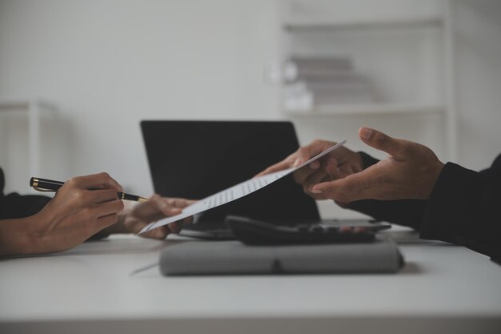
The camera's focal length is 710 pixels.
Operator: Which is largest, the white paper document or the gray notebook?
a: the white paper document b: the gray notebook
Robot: a
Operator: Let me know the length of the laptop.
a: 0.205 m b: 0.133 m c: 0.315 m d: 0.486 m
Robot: c
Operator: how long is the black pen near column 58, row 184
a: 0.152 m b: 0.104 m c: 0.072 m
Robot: a
